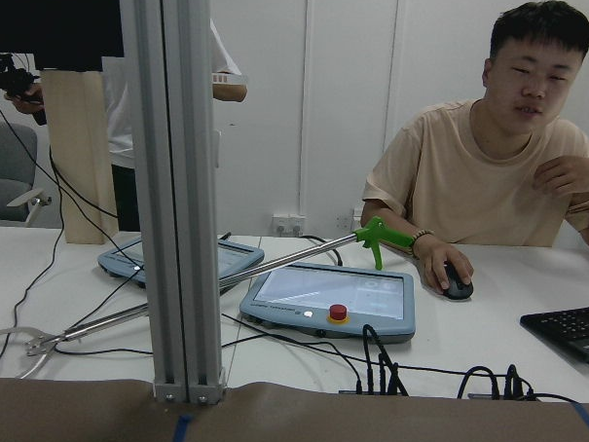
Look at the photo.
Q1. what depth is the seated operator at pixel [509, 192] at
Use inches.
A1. 43.0 inches.

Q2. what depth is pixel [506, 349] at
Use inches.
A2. 28.9 inches.

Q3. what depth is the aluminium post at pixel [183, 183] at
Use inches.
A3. 14.8 inches.

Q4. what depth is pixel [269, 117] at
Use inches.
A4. 88.4 inches.

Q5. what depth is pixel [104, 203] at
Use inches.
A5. 42.9 inches.

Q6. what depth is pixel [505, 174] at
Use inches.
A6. 42.1 inches.

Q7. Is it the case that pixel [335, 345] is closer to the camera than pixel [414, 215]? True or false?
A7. true

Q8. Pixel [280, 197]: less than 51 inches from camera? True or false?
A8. false

